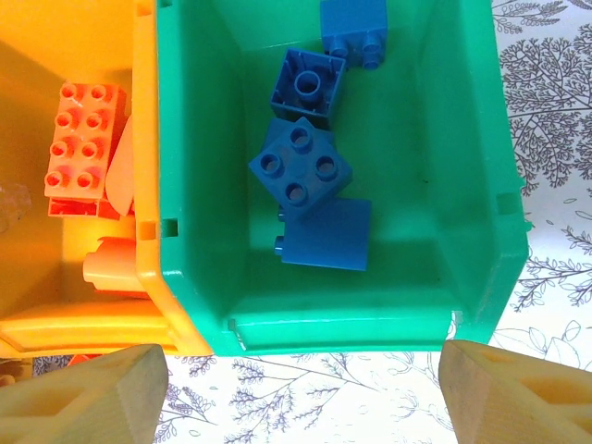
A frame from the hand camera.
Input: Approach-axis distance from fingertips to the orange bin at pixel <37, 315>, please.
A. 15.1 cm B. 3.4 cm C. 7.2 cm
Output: C
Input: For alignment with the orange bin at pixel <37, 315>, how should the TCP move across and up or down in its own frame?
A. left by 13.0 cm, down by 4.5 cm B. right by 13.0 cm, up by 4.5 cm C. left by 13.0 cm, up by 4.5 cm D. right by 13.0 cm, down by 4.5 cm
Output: A
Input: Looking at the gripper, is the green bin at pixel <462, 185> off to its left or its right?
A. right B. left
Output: A
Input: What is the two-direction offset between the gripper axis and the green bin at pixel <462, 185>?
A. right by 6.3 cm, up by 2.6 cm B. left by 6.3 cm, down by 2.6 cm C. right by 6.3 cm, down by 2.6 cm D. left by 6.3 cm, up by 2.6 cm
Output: A
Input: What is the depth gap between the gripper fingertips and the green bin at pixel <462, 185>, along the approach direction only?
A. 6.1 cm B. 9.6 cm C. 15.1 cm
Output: A
